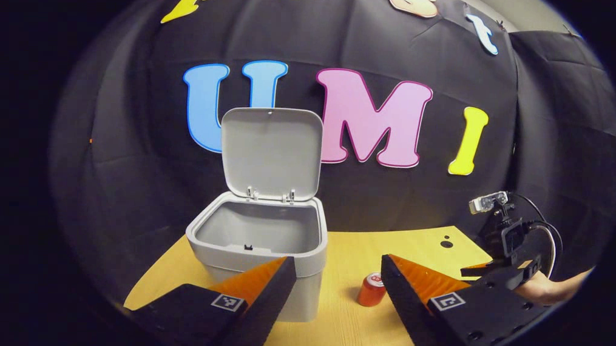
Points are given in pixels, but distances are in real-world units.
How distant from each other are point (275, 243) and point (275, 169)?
218 mm

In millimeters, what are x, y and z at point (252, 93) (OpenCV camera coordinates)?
(-162, -244, 481)

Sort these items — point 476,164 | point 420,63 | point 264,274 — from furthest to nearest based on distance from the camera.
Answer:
1. point 476,164
2. point 420,63
3. point 264,274

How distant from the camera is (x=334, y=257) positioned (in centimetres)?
57.0

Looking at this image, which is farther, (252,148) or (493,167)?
(493,167)

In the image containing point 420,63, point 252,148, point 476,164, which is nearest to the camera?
point 252,148

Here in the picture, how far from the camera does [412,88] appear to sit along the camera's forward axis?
46.0 centimetres

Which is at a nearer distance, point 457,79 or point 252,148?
point 252,148

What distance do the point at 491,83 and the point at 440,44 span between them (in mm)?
315

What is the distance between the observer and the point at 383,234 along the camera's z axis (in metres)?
0.692

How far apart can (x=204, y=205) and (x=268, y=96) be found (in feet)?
1.679

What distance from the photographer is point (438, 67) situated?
427 millimetres

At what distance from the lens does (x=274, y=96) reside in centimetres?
48.8

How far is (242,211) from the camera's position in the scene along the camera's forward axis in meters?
0.407

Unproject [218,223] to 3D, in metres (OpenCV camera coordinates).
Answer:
(-0.181, 0.114, 0.348)

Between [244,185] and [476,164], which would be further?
[476,164]

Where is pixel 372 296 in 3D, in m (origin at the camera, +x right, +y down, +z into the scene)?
(0.130, 0.317, 0.335)

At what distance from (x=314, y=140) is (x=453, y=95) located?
52.5 cm

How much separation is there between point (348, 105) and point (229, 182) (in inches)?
14.76

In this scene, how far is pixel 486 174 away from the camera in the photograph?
1.923ft

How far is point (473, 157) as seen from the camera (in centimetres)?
55.4

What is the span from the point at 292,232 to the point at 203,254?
24.5 centimetres

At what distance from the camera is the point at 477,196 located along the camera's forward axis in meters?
0.635
